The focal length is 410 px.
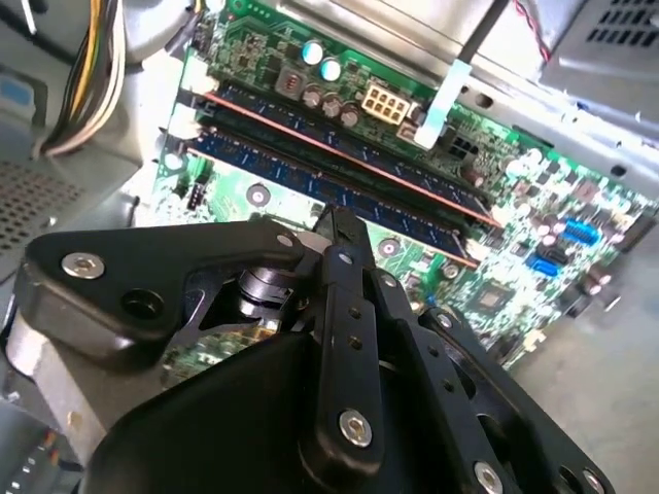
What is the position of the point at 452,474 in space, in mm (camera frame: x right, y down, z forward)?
(19, 36, 63)

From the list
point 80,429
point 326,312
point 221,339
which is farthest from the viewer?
point 221,339

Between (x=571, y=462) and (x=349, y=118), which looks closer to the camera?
(x=571, y=462)

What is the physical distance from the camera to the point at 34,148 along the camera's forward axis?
180mm

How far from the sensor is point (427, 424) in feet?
0.241

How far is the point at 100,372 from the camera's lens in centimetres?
6.5

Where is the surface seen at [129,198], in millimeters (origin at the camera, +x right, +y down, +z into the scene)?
(-101, -24, 205)

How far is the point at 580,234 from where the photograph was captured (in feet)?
0.703

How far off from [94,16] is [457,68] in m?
0.151

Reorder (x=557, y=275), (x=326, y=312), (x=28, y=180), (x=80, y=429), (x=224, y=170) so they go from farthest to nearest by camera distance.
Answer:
(x=557, y=275) → (x=224, y=170) → (x=28, y=180) → (x=326, y=312) → (x=80, y=429)

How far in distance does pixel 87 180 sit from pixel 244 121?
0.239 ft

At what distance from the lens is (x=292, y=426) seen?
65mm

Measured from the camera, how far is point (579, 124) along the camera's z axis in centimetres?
20.1

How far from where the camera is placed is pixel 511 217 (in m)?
0.213

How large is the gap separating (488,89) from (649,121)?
77 mm

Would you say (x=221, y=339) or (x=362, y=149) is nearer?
(x=362, y=149)

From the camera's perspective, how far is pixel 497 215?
0.189 m

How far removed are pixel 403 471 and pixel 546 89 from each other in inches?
7.28

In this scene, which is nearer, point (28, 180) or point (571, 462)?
point (571, 462)

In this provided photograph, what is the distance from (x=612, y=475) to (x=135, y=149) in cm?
27.9

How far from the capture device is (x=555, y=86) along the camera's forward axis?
6.92 inches

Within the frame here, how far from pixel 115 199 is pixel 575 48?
0.210 meters

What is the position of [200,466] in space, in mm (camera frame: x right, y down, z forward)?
(-17, 29, 53)
